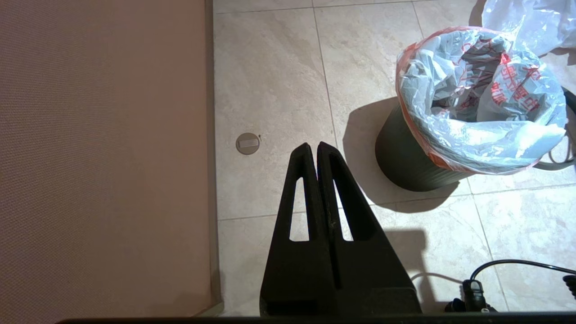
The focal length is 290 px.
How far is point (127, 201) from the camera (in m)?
0.327
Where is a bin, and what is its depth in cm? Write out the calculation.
Location: (404, 158)
Edges: (380, 130), (440, 187)
Span in the image = sqrt((440 - 380)^2 + (187 - 130)^2) = 83 px
Physical span: about 17.6 cm
Distance from the camera = focal length * physical span / span in the image = 290 * 17.6 / 83 = 61.5 cm
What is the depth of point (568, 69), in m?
0.784
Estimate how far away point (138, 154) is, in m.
0.367
